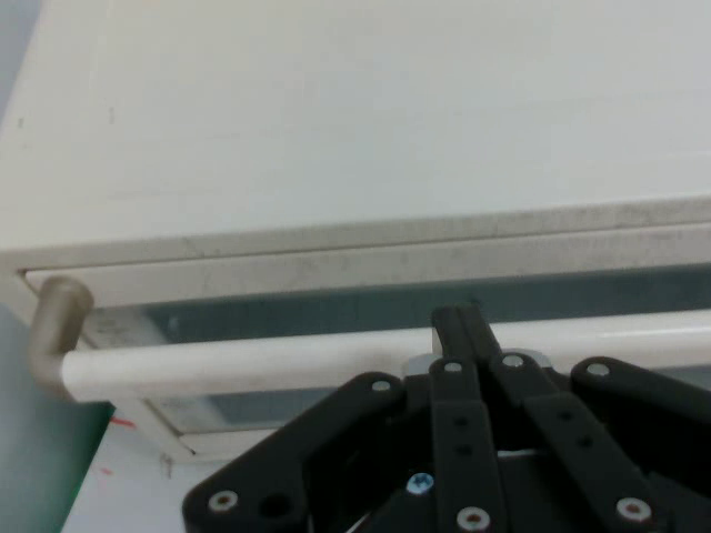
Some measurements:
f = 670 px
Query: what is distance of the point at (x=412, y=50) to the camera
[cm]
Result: approximately 30.4 cm
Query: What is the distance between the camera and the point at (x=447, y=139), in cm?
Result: approximately 27.2 cm
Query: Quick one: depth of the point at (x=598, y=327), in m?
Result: approximately 0.240 m
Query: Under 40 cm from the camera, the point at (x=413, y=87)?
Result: yes
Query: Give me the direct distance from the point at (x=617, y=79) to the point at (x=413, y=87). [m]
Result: approximately 0.084 m
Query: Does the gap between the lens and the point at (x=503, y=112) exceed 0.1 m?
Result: yes
